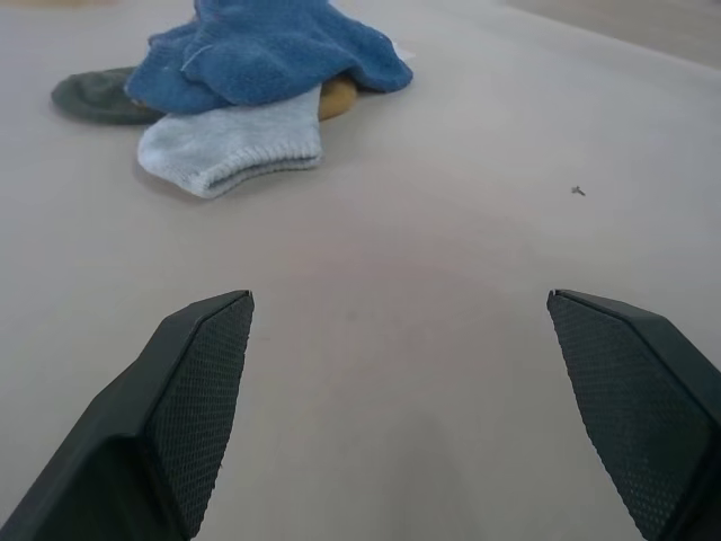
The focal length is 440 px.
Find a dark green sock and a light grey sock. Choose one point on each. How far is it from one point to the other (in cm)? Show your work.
Dark green sock: at (97, 97), depth ~ 26.4 cm
Light grey sock: at (231, 152), depth ~ 22.2 cm
Difference across the image ~ 10.5 cm
Depth difference = 26.4 - 22.2 = 4.2 cm
Distance = sqrt(difference across the image**2 + depth difference**2) = sqrt(10.5**2 + 4.2**2) = 11.3 cm
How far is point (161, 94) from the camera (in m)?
0.24
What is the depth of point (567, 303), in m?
0.10
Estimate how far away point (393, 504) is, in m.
0.12
